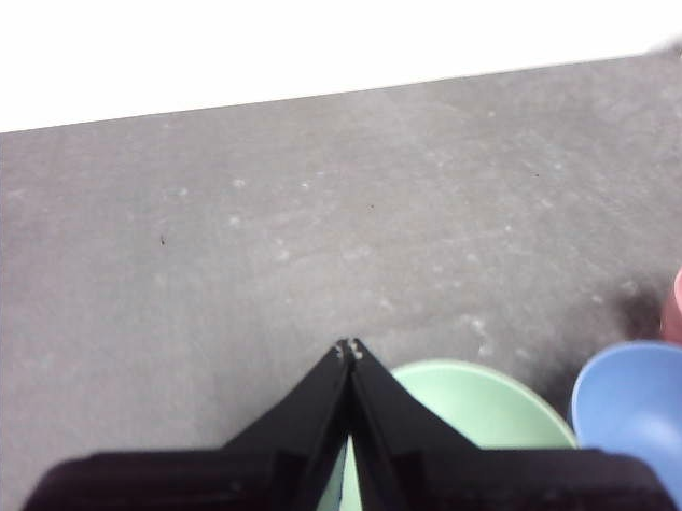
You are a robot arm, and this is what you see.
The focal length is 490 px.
Input: how far apart point column 294, row 25 and point column 564, row 83
[millimeters] Return JSON.
Output: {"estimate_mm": 476}
Input: Between point column 580, row 345 and point column 611, row 188, how far is it in millimeters? Return JSON.
Output: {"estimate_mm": 277}
Input: Point column 478, row 213 — depth in millimeters? Return JSON.
Output: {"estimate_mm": 580}
Input: What's the camera-distance offset of point column 294, row 25 beyond point column 565, row 395 in millimeters? Return JSON.
Output: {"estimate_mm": 308}
Input: Which is further off, point column 611, row 188 or point column 564, row 83? Return JSON.
Output: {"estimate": "point column 564, row 83"}
Input: in the picture how much farther away point column 580, row 345 is than point column 429, row 367
[millimeters] Return JSON.
Output: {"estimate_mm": 108}
